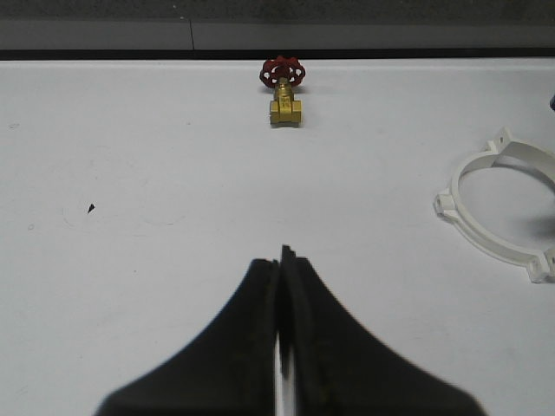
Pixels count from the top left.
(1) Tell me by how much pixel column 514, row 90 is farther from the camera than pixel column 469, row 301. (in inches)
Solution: 6.7 inches
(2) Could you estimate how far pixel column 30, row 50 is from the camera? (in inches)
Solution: 21.0 inches
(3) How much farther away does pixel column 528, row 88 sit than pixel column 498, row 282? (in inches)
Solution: 6.4 inches
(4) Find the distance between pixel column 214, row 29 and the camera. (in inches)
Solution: 20.6 inches
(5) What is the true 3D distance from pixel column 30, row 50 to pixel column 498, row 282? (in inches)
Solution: 22.7 inches
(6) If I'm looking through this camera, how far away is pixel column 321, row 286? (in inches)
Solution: 4.1 inches
